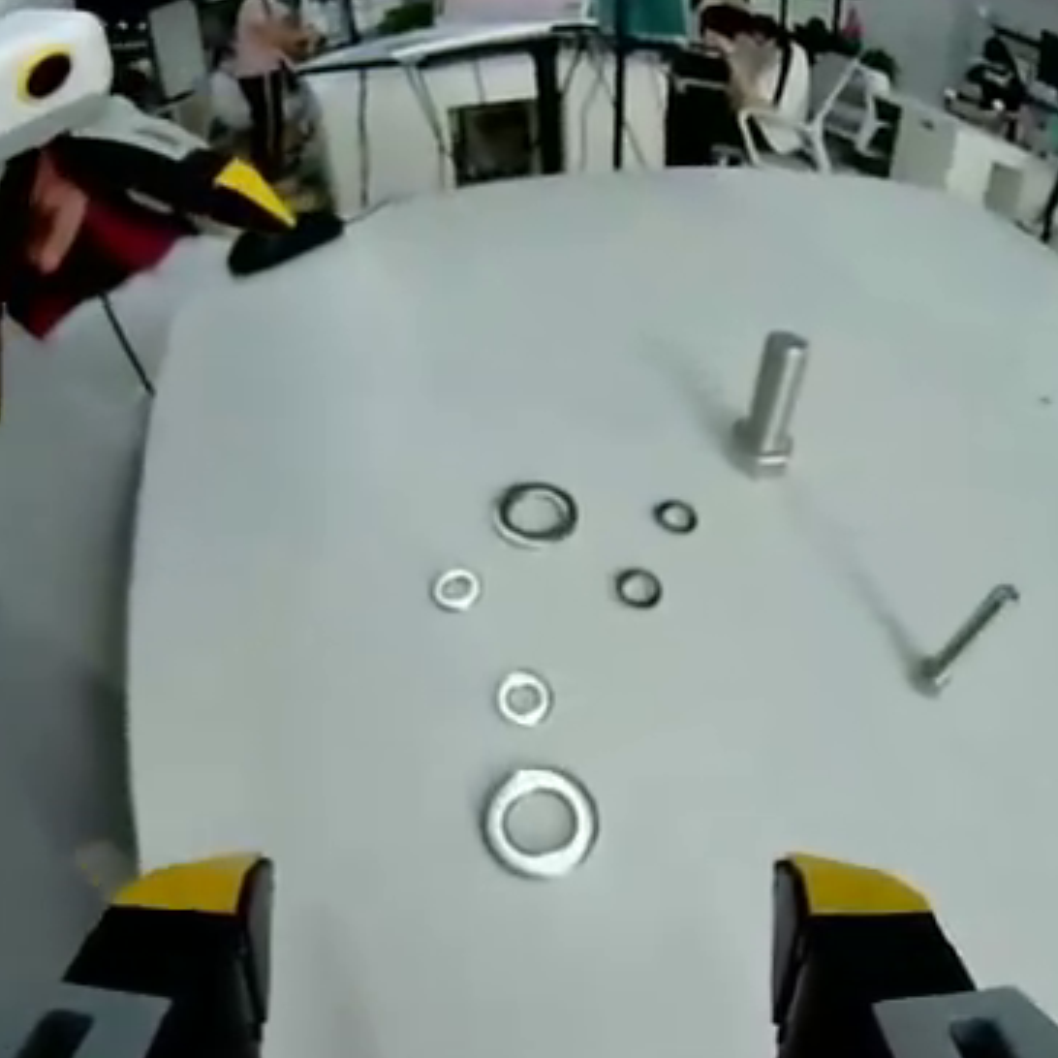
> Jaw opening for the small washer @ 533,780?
3.5 centimetres
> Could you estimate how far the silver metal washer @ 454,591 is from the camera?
23.5 centimetres
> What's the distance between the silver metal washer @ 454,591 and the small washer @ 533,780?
8.1 centimetres
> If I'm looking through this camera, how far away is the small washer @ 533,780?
18.9 centimetres
